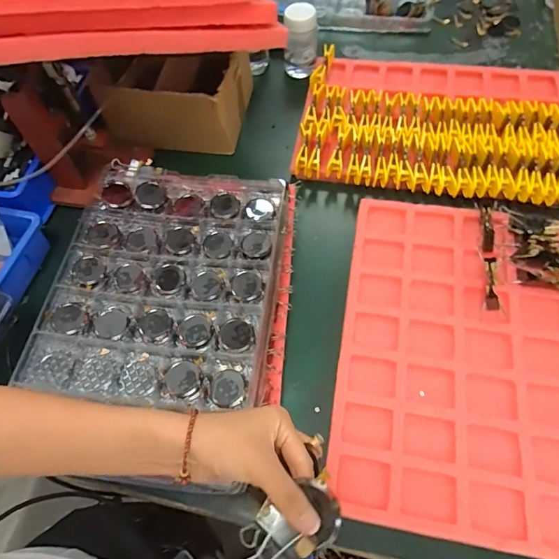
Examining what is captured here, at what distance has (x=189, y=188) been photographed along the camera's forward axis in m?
0.696

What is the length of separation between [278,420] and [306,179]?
1.909ft

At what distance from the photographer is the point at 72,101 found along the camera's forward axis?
2.291ft

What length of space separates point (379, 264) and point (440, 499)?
1.130 ft

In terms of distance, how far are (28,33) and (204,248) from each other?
0.344 metres

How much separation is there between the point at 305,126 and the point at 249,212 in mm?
274

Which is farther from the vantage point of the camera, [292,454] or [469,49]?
[469,49]

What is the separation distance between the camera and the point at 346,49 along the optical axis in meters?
1.080

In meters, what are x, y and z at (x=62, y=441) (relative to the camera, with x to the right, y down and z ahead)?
(-0.157, 0.117, 0.311)

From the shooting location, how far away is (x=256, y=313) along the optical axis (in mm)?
581

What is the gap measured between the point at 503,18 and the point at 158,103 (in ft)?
2.783

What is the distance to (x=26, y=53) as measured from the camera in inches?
21.31

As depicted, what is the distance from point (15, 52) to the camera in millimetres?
538

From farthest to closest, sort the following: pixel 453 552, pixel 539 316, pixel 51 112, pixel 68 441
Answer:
1. pixel 51 112
2. pixel 539 316
3. pixel 453 552
4. pixel 68 441

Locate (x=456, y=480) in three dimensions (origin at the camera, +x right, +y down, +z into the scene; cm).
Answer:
(21.8, 24.8, 54.1)

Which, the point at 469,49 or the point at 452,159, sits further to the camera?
the point at 469,49

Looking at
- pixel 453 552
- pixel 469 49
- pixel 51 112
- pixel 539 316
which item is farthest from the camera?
pixel 469 49

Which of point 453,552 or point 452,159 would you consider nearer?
point 453,552

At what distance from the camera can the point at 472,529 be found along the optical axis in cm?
51.4

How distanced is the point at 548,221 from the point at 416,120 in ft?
0.947

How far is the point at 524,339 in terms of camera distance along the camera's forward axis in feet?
2.073

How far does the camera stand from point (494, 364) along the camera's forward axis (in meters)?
0.616

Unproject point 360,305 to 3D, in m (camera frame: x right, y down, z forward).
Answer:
(0.125, 0.040, 0.675)
